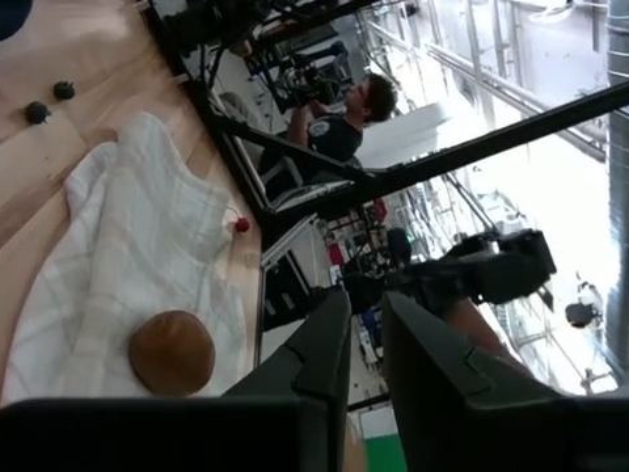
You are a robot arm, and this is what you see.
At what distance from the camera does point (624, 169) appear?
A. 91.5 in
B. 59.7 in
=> A. 91.5 in
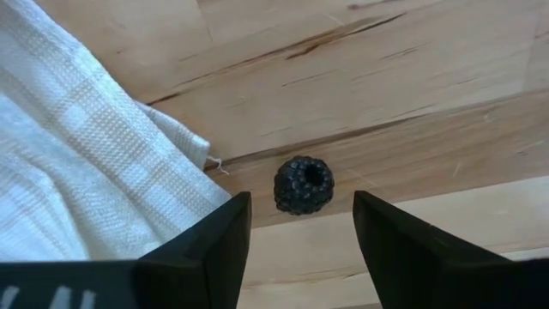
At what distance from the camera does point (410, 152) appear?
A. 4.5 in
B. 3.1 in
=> A. 4.5 in
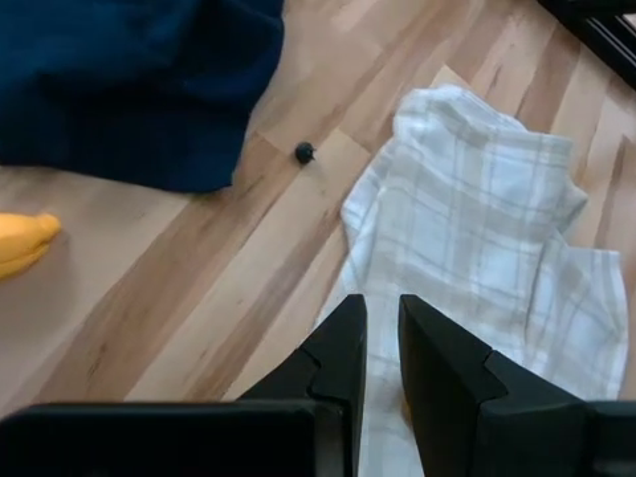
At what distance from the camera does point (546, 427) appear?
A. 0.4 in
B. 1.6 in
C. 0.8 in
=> B. 1.6 in
